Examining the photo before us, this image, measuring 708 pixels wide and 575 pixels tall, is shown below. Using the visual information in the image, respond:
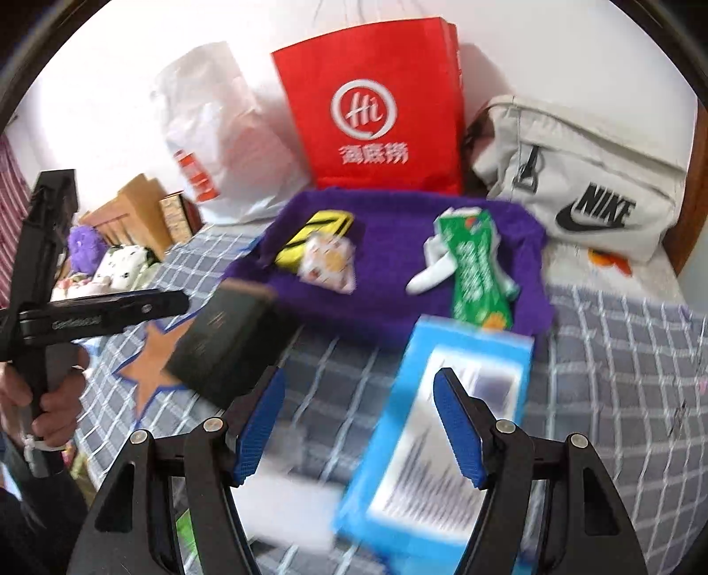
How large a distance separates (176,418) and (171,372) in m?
0.08

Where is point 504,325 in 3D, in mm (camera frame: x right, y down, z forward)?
(127, 21, 215)

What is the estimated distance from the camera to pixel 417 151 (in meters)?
0.30

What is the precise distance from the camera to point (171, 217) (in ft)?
2.40

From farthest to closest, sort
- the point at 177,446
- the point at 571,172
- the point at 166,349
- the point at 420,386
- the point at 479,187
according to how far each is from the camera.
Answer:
1. the point at 479,187
2. the point at 166,349
3. the point at 571,172
4. the point at 420,386
5. the point at 177,446

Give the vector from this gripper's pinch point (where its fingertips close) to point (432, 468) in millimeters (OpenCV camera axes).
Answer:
(40, 58, 0)

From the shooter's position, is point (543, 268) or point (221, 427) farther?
point (543, 268)

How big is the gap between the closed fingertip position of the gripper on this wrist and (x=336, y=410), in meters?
0.11

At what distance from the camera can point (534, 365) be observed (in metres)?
0.21

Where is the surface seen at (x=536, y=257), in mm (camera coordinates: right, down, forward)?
(189, -47, 245)

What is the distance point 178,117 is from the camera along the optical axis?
10.48 inches

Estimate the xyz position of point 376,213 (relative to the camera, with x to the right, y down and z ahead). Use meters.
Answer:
(0.024, -0.122, 0.368)

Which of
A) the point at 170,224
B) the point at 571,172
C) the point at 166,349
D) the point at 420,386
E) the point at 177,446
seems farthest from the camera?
the point at 170,224

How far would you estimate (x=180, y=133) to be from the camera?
0.934 feet

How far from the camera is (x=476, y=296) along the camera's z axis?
231 millimetres

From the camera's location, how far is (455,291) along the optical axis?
246mm

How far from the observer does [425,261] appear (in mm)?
304

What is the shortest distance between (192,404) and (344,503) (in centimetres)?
20.8

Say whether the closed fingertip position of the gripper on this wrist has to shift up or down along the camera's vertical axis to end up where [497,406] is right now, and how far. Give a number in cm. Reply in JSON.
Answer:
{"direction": "down", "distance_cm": 2.7}

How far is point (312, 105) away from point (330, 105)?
0.091ft

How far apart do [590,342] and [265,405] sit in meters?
0.28

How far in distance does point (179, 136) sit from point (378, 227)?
342 mm

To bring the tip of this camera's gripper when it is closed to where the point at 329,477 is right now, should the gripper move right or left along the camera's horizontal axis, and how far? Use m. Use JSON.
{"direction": "left", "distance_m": 0.025}

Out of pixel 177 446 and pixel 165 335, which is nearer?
pixel 177 446

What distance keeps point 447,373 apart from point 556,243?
312 mm

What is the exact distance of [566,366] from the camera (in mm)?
190

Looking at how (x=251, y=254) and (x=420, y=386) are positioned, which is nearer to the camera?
(x=420, y=386)
